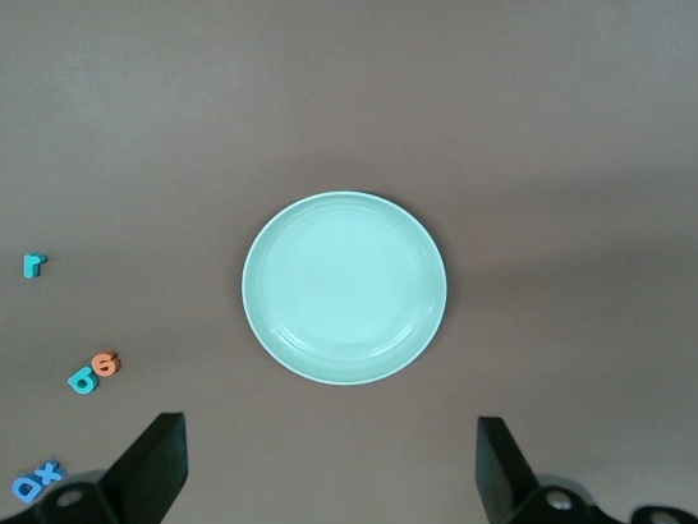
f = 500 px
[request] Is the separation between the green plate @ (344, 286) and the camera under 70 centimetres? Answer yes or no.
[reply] yes
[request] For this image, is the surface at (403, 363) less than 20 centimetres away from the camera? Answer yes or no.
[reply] no
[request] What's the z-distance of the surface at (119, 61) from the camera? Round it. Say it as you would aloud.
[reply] forty-six centimetres
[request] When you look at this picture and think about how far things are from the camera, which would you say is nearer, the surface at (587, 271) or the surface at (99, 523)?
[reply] the surface at (99, 523)
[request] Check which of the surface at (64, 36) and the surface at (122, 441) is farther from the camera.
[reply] the surface at (122, 441)
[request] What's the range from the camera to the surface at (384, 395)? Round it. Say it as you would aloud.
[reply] fifty-four centimetres
